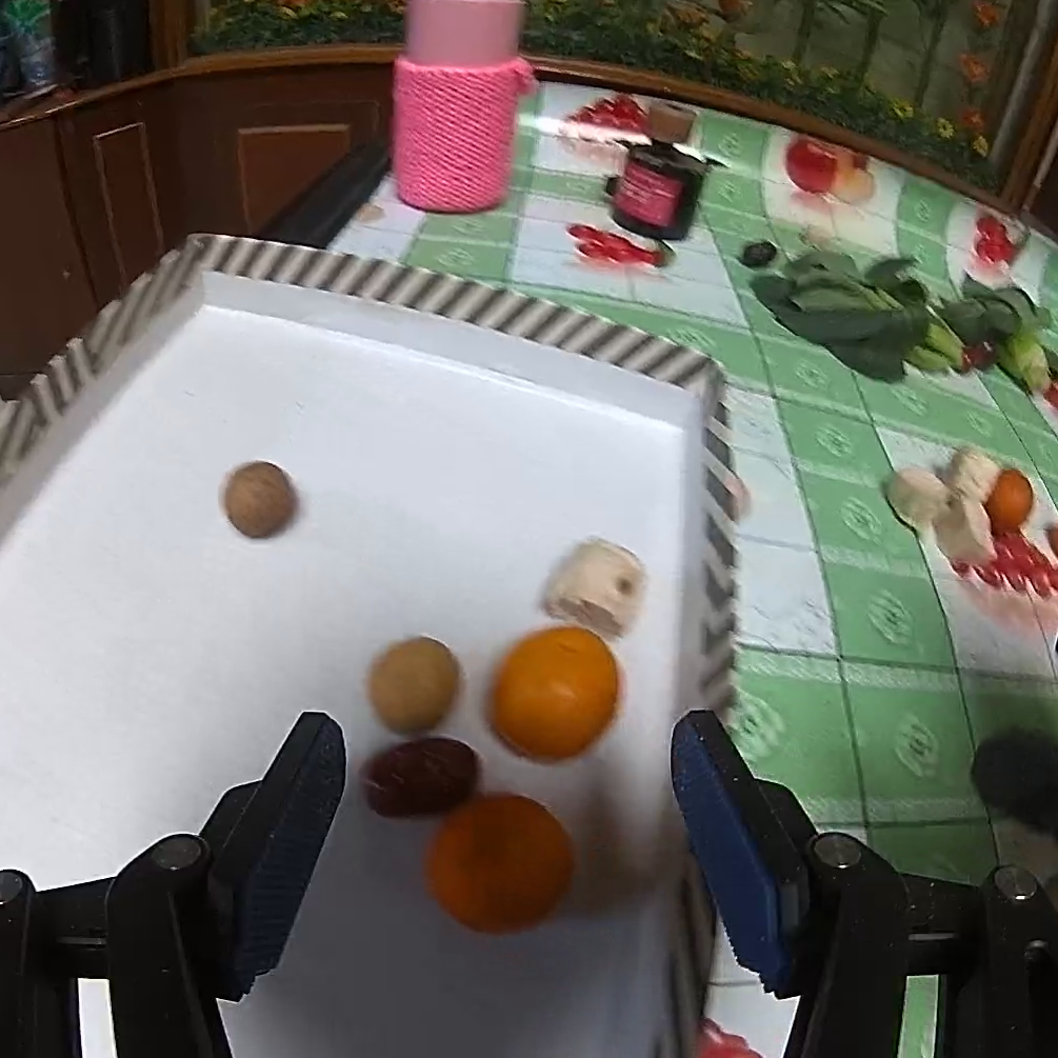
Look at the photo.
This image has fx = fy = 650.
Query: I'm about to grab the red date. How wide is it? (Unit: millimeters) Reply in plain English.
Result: To fit around the red date, the fingers should spread 28 mm.
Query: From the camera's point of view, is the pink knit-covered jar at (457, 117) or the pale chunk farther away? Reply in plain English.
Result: Ranking the pale chunk and the pink knit-covered jar at (457, 117) by depth, the farther comes out as the pink knit-covered jar.
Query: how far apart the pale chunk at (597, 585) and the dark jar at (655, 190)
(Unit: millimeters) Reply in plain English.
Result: The distance separating the pale chunk and the dark jar at (655, 190) is roughly 311 mm.
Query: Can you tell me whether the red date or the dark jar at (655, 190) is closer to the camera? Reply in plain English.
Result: Between the red date and the dark jar at (655, 190), the lens is nearest to the red date.
